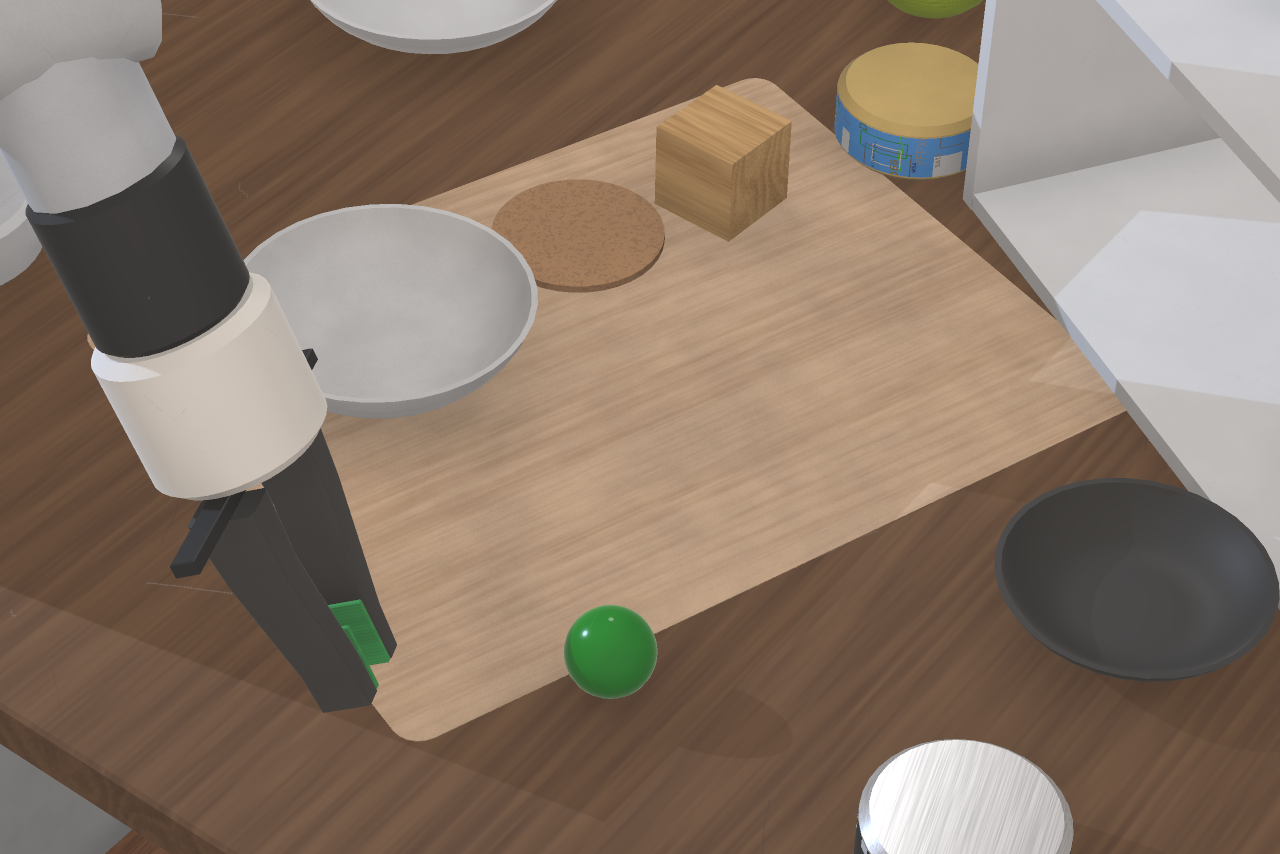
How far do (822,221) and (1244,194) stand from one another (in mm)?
221

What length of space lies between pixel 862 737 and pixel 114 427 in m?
0.391

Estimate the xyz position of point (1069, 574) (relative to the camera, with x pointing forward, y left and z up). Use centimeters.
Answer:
(122.6, -19.2, -6.6)

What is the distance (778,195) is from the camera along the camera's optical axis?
142.6 cm

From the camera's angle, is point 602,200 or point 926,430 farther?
point 602,200

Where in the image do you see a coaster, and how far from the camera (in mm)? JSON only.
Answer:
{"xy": [582, 234], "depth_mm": 1402}

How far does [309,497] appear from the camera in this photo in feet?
3.309

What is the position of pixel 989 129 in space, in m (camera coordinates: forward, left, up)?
(1.398, -0.178, 0.152)

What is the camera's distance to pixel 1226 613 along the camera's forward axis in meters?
1.205

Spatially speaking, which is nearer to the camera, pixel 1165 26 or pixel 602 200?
pixel 1165 26

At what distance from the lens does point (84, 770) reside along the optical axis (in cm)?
114.7

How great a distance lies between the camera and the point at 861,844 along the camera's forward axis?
1081 mm

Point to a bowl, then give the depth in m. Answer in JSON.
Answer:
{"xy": [399, 304], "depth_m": 1.358}

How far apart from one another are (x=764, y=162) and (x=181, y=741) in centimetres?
44.5

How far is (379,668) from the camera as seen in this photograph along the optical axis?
3.878 feet

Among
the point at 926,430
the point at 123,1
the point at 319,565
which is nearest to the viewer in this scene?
the point at 123,1

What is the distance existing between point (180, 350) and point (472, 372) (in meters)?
0.397

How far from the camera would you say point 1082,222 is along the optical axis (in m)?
1.407

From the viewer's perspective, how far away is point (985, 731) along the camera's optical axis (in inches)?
45.71
